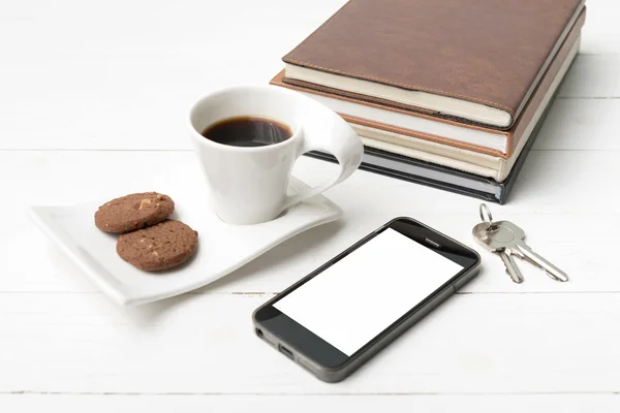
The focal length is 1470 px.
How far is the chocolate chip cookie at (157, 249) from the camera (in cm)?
92.6
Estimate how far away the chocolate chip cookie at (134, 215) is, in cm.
94.7
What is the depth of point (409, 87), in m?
1.012
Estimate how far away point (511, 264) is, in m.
0.952
